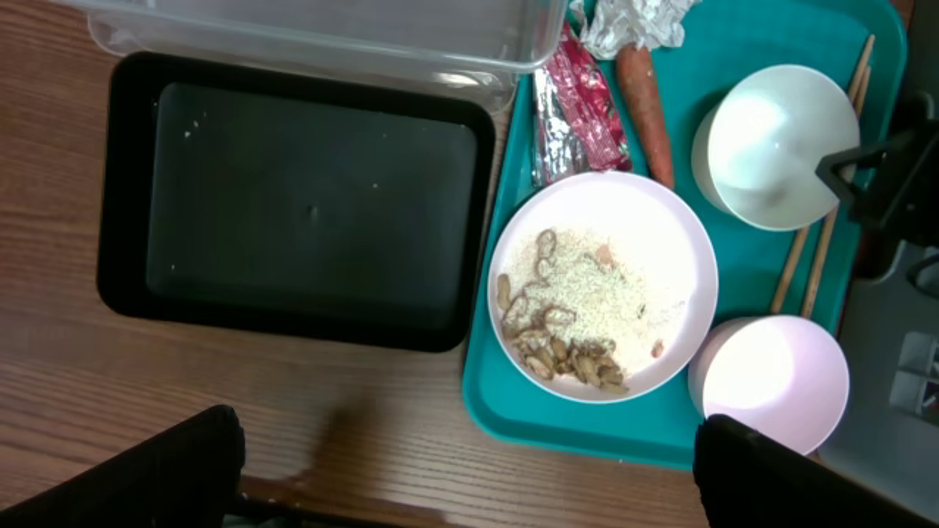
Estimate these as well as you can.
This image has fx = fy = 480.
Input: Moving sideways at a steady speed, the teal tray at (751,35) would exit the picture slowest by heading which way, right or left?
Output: Left
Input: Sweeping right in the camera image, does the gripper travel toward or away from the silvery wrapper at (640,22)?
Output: Toward
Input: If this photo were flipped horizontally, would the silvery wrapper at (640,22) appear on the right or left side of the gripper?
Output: Left
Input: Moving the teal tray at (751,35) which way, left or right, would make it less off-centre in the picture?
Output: Left
